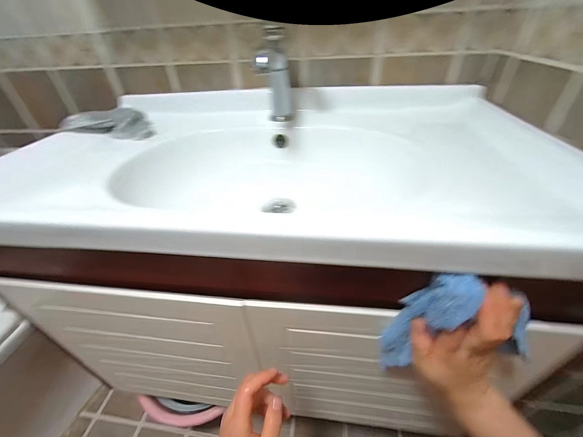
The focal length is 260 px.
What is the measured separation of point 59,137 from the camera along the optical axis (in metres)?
0.45

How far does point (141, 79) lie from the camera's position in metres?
0.64

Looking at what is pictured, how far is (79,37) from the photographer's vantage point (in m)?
0.57

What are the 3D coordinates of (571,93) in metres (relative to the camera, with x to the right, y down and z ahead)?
(0.361, -0.162, 0.331)

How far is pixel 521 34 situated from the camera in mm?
413

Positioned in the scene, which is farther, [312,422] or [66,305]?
[312,422]

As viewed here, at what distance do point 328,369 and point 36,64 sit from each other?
955mm

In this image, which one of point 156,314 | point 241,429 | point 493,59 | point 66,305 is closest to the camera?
point 241,429

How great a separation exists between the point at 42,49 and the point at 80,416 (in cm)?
103.6

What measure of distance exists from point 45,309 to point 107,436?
0.63 m

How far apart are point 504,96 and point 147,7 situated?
708 mm

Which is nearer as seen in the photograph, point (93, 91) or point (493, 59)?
point (493, 59)

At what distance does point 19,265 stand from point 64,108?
0.52 m

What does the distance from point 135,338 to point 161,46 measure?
641mm

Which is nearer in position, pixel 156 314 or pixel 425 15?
pixel 425 15

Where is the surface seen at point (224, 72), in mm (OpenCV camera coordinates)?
(-150, -328, 577)

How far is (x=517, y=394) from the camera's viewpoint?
0.33m

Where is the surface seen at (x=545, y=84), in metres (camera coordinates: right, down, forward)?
(0.357, -0.189, 0.361)

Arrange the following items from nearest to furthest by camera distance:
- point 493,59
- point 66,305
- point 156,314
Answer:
point 66,305 → point 493,59 → point 156,314

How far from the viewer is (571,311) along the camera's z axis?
26.7cm

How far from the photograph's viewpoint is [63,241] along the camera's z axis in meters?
0.42

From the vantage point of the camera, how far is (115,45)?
0.56 meters

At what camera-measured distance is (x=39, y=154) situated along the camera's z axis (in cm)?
40.9
